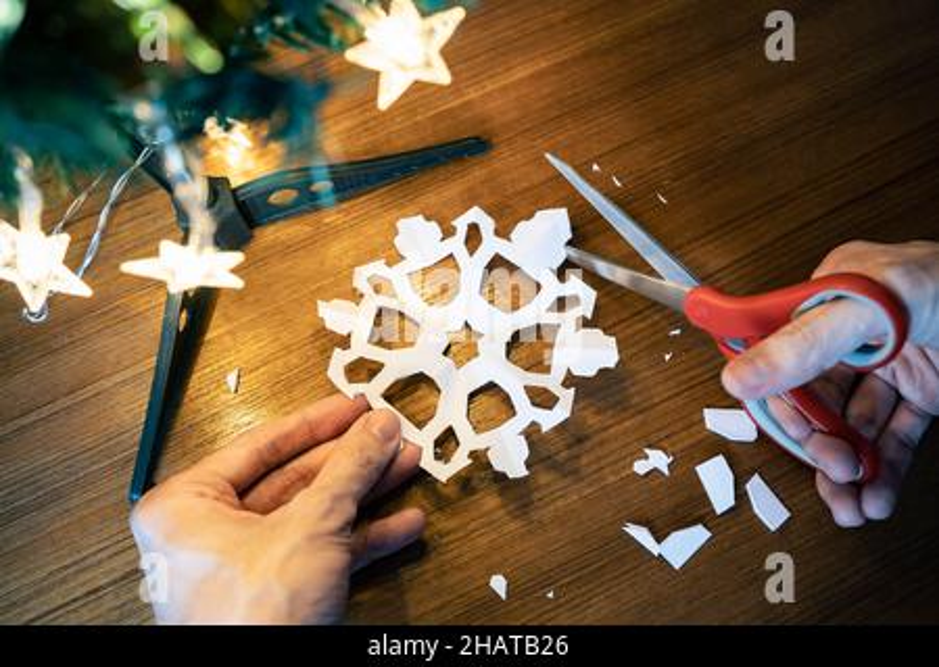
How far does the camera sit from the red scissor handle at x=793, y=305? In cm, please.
46.5
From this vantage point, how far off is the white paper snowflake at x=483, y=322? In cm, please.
55.5
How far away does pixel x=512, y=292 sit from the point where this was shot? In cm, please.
56.2
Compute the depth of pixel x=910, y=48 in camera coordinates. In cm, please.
59.8
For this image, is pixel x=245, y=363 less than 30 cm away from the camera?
No.
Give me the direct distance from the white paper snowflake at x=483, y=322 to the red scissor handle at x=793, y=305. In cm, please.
15.2
